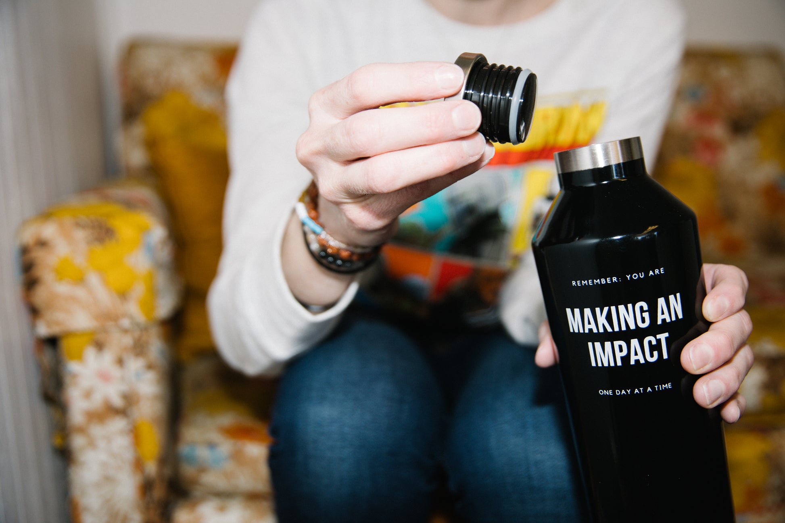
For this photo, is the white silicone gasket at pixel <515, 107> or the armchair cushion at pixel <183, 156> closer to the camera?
the white silicone gasket
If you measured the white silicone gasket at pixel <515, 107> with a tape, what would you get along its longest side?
3.5cm
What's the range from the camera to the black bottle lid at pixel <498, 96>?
33.0cm
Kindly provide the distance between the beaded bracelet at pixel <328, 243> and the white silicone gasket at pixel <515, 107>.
16.0cm
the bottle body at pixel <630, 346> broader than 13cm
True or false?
false
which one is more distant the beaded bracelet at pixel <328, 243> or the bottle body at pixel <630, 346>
the beaded bracelet
